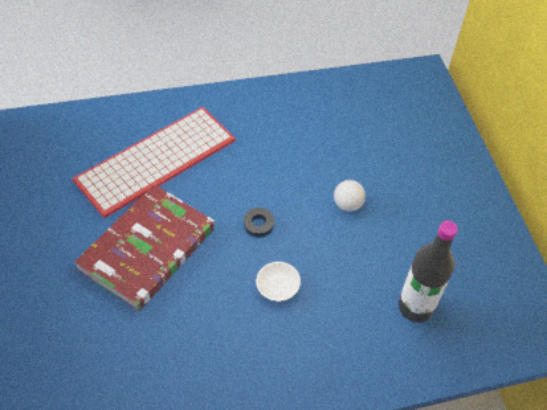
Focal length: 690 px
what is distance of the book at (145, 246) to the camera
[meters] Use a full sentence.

The z-distance from the camera to the book at (145, 246) is 1.46 meters.

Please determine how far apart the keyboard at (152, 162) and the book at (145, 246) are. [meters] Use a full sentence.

Going straight from the keyboard at (152, 162) to the book at (145, 246) covers 0.24 meters.

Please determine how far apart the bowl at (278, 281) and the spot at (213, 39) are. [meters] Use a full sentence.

The distance separating the bowl at (278, 281) and the spot at (213, 39) is roughly 1.59 meters.

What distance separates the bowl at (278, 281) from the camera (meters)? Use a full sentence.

From the viewpoint of this photo, the bowl at (278, 281) is 1.45 meters away.

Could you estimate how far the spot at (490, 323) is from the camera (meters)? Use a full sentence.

The spot at (490, 323) appears at a camera distance of 1.41 meters.

